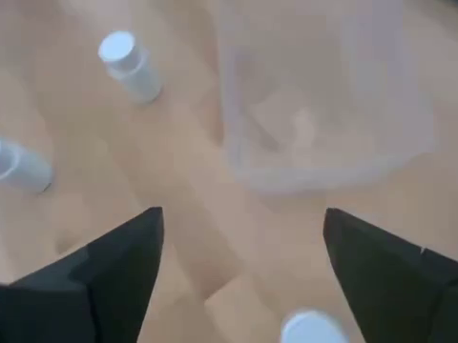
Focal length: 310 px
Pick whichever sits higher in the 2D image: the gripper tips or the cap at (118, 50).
In the 2D image, the cap at (118, 50) appears higher than the gripper tips.
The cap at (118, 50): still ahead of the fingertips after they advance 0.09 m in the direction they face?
yes
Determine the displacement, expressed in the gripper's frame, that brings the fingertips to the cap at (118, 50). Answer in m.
The fingertips will meet the cap at (118, 50) after a gripper-frame move of 0.102 m left, 0.061 m up and 0.208 m forward.
